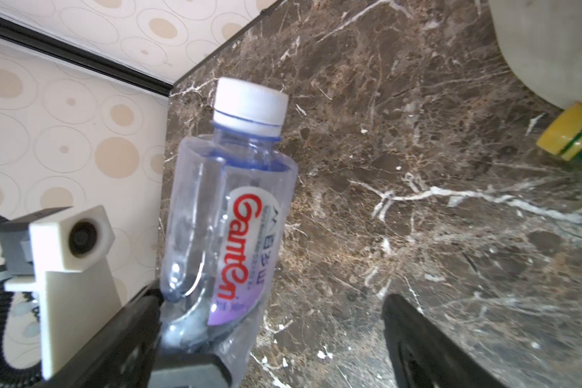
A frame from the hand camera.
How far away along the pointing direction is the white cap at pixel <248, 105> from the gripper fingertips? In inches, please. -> Approximately 1.3 inches.
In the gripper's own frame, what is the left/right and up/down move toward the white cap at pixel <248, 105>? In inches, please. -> 0.3 inches to the left, 2.6 inches up.
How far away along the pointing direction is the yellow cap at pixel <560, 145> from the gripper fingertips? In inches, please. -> Approximately 3.1 inches.
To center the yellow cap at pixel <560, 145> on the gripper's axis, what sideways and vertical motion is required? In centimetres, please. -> 18.3 centimetres to the right, 3.2 centimetres up.
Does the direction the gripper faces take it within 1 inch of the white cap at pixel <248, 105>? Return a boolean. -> False
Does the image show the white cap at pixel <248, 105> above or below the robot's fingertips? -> Above.
